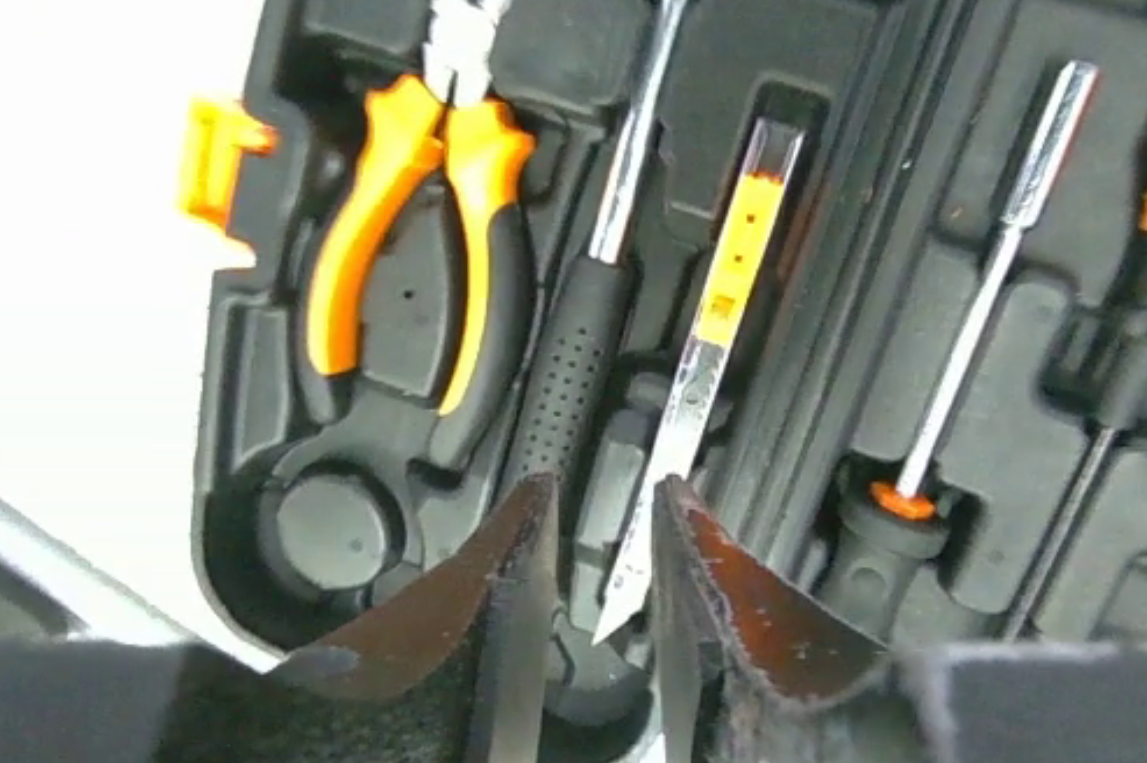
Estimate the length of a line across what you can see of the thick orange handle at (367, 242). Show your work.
Real size ≈ 7.8 cm
Edge pixels: (326, 376), (418, 80)
Apparent size = √((418 - 326)² + (376 - 80)²) = 310 px
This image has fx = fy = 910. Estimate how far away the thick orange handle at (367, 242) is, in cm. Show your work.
Depth = focal length · real size / apparent size = 910 · 7.8 / 310 = 22.9 cm
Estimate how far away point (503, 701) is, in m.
0.083
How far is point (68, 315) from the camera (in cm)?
28.5
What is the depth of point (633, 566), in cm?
23.2
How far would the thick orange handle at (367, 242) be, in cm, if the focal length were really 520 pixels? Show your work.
Depth = focal length · real size / apparent size = 520 · 7.8 / 310 = 13.1 cm
